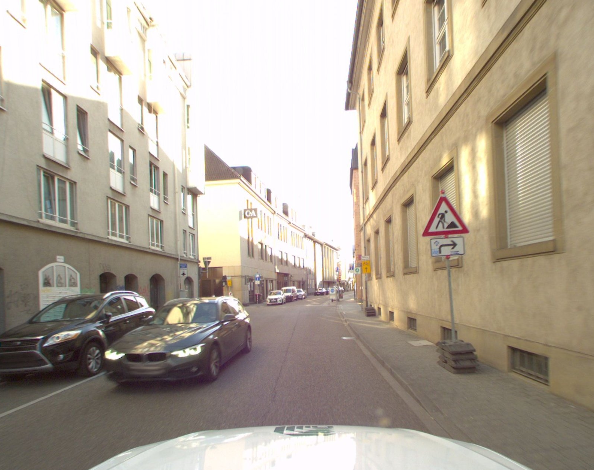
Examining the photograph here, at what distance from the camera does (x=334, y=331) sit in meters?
13.0

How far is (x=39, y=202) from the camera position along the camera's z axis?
1062 cm

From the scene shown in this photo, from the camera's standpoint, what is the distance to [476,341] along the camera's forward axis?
6.46m

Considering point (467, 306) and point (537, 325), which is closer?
point (537, 325)

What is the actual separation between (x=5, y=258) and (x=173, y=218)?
37.6 feet

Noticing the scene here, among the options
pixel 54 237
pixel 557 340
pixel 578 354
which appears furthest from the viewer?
pixel 54 237

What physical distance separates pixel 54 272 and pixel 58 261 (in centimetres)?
41

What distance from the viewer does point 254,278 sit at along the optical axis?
34102mm

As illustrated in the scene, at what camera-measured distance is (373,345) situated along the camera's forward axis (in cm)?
898

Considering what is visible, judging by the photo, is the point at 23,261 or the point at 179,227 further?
the point at 179,227

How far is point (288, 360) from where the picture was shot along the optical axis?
7.64 meters

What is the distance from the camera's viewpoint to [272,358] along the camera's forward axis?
790cm

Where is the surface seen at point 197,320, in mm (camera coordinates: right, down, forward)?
(-2354, 1981, 8353)

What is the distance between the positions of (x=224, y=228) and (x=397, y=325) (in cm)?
2636

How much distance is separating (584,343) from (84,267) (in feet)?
43.6

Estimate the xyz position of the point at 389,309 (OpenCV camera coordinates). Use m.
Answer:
(3.62, 2.89, 14.00)

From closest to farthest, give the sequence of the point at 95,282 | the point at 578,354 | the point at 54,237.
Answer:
the point at 578,354, the point at 54,237, the point at 95,282

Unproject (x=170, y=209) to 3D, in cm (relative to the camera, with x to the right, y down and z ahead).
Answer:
(-687, -127, 2013)

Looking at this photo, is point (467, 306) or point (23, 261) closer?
point (467, 306)

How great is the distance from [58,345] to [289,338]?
6319 millimetres

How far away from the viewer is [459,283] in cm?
726

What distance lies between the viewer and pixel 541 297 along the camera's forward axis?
4.71 m

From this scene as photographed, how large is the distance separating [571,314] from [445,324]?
3.95m
